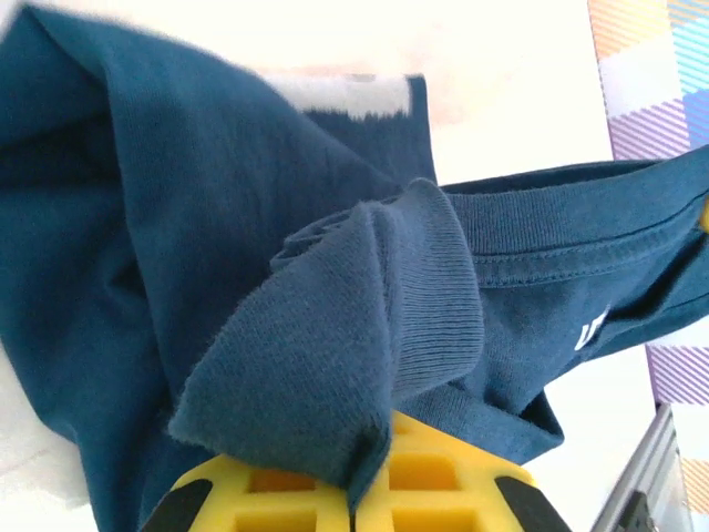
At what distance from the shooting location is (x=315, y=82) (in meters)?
0.223

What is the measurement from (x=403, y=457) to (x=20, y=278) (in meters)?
0.121

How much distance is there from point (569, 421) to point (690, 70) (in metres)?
0.506

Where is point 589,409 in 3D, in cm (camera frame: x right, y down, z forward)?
(24.4, 14.3, 43.5)

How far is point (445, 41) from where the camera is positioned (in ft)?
1.067

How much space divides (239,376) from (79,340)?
0.097 meters

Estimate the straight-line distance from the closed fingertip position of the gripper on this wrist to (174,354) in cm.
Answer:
7.0

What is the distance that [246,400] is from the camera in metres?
0.063

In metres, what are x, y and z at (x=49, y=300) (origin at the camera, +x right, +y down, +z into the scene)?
(-0.090, 0.010, 0.130)

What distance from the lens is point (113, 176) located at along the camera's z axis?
0.141 metres

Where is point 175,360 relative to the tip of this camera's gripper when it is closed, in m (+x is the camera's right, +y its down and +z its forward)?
(-0.055, -0.006, 0.042)

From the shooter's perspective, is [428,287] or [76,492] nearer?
[428,287]

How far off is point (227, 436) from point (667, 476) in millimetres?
748

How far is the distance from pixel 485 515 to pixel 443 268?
0.044m

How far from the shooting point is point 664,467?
589 mm

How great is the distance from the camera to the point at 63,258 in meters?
0.132

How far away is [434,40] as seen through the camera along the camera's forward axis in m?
0.316

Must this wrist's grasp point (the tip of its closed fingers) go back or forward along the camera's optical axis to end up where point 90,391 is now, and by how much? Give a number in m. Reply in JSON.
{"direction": "forward", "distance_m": 0.039}

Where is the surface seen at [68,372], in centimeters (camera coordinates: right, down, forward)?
(-8.6, 3.2, 13.2)

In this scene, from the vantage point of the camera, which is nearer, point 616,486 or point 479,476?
point 479,476

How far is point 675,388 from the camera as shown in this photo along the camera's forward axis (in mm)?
643

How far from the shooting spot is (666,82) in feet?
1.939

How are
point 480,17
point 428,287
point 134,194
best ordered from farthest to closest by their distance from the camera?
point 480,17, point 134,194, point 428,287

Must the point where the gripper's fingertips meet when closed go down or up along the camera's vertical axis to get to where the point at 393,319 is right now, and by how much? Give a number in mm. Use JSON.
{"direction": "up", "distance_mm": 26}

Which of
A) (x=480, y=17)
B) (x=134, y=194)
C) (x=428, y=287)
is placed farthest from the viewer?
(x=480, y=17)

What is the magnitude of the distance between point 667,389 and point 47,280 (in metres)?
0.795

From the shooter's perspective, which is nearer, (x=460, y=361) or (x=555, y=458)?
(x=460, y=361)
